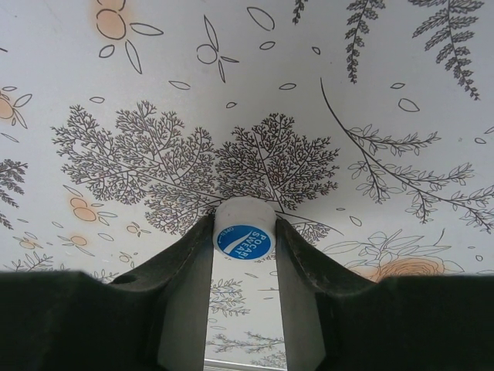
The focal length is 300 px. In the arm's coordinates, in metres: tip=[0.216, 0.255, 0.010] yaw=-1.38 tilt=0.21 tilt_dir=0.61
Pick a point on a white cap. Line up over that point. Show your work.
White cap: pixel (243, 236)
Going straight down, the gripper lands at: (244, 223)
Offset right in the image ≈ 0.001 m
Offset up in the image ≈ 0.005 m (as if seen from straight overhead; perspective puts the point's pixel below the landing spot)
Image right, in the arm's axes = (cos(yaw), sin(yaw)) = (cos(-1.38), sin(-1.38)) = (0.190, -0.982)
Image up, in the arm's axes = (-sin(yaw), cos(yaw)) = (0.982, 0.190)
Move = offset right × image right + offset up × image up = 0.001 × (0.190, -0.982) + 0.005 × (0.982, 0.190) = (0.005, 0.000) m
Target = tip + move = (0.216, 0.255) + (0.005, 0.000) = (0.221, 0.255) m
Distance to move = √(0.005² + 0.000²) = 0.005 m
Lined up before the move (within 0.02 m)? 0.005 < 0.02, so yes
